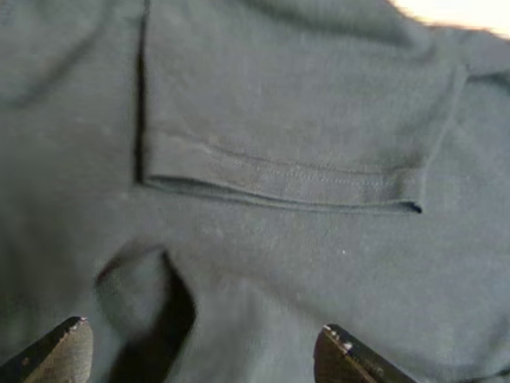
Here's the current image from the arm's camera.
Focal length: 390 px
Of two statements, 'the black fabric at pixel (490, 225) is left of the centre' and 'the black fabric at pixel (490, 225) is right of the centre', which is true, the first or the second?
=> the second
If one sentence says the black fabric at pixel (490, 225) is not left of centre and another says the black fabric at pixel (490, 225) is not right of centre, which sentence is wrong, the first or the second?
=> the second
